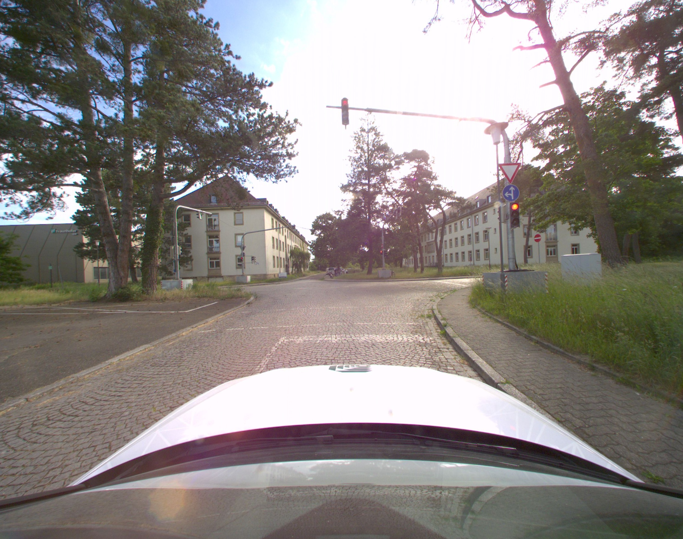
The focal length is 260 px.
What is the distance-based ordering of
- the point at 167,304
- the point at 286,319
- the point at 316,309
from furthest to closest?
the point at 167,304
the point at 316,309
the point at 286,319

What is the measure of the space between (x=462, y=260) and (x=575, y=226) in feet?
129

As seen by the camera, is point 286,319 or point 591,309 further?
point 286,319

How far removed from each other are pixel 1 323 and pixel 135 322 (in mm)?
4243

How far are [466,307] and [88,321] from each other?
12.5 metres

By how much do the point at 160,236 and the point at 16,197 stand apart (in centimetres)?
614

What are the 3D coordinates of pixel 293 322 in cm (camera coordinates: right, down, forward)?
(-151, 155, 731)

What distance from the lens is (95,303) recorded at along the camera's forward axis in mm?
12691

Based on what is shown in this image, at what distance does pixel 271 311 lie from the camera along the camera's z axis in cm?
952

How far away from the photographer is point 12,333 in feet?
22.1

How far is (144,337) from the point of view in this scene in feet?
20.8

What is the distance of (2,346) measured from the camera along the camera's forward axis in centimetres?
567

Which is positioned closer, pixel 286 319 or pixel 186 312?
pixel 286 319

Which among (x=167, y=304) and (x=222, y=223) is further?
(x=222, y=223)

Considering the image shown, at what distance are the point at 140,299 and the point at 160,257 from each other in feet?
10.5

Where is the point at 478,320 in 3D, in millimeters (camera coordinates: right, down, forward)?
(3359, 1326, 6499)

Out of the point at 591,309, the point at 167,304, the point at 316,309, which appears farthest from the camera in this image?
the point at 167,304

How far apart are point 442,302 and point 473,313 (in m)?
2.37

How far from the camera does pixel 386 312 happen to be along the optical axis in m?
8.67

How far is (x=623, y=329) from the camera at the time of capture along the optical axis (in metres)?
3.55

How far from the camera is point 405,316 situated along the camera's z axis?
795 centimetres

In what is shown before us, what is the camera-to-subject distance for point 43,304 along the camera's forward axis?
1312 cm

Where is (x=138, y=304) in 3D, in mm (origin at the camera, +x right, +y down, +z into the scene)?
(-9987, 1721, 12294)
